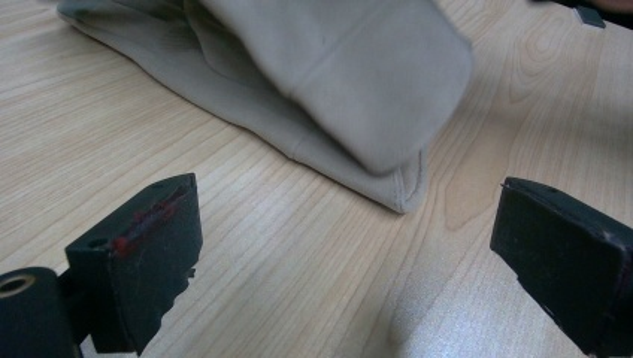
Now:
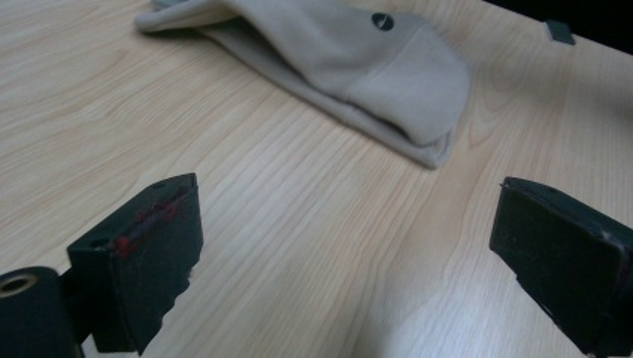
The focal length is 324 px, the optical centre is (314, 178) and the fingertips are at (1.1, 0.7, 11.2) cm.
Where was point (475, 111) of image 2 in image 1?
[513, 73]
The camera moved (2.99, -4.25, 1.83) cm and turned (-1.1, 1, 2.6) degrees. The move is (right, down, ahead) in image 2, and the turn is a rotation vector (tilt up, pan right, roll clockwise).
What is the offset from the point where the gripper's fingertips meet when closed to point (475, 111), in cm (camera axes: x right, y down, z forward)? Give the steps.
Same point in image 1: (513, 73)
Lens distortion: small
Corrected for the turn = (513, 73) rotated by (1.1, -1, -2.6) degrees = (502, 58)
Parallax in y = 58 - 111 = -53 px
Pixels from centre = 58 - 178 = -120 px
Depth = (focal length * move down - pixels from centre * move ahead) / parallax = (324 * (-4.25) - (-120) * 1.83) / (-53) = (-1377 - (-219.6)) / (-53) = -1157.4 / (-53) = 21.8 cm
Right of the camera = (x - centre x) * depth / focal length = (475 - 314) * 21.8 / 324 = 10.8 cm
Down from the camera = (y - centre y) * depth / focal length = (111 - 178) * 21.8 / 324 = -4.5 cm
Offset = (right, down, depth) - fingertips = (10.8, -4.5, 21.8) - (1.1, 0.7, 11.2) = (9.7, -5.2, 10.6) cm
If I closed now, would that point be between the fingertips? no
